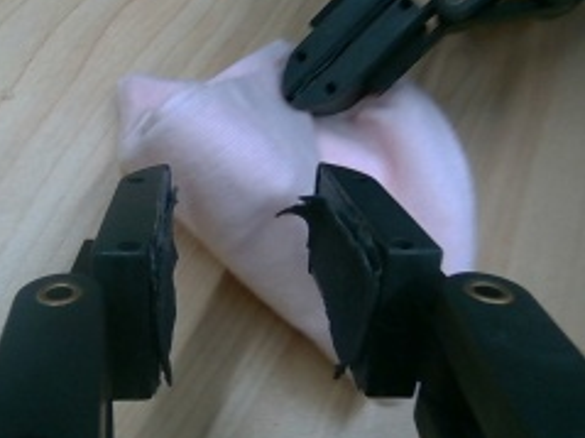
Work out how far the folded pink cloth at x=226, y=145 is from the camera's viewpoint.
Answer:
0.101 m or so.
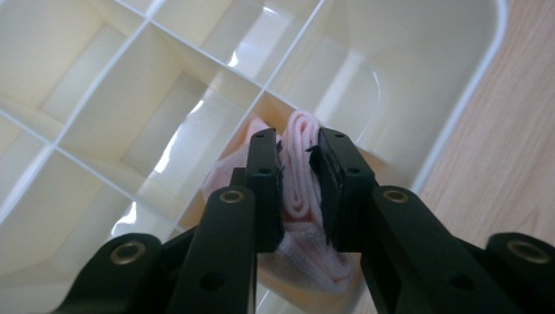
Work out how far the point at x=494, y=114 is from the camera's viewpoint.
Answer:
0.164 m or so.
